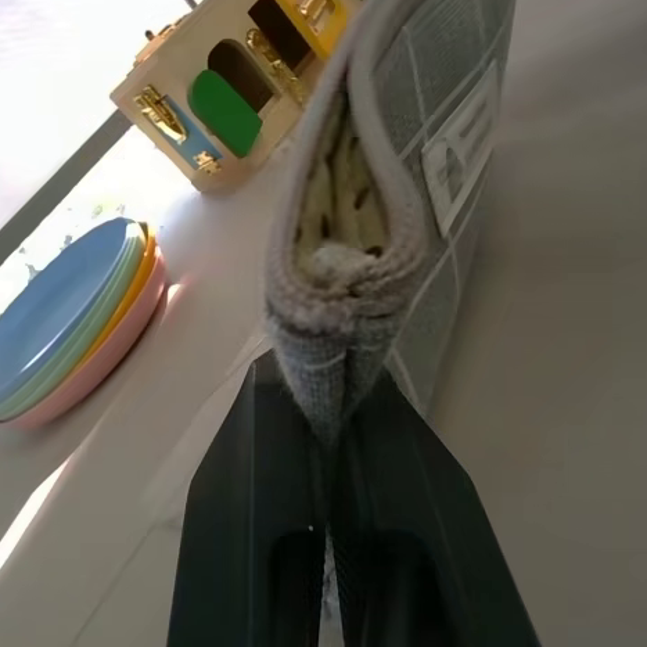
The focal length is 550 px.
From one end to the other, the green highlighter at (212, 99) is roughly sixty-nine millimetres.
Looking at the green highlighter at (212, 99) and the grey plaid pouch at (373, 241), the camera sits closer to the grey plaid pouch.
The green highlighter at (212, 99) and the grey plaid pouch at (373, 241) are four hundred twenty-three millimetres apart.
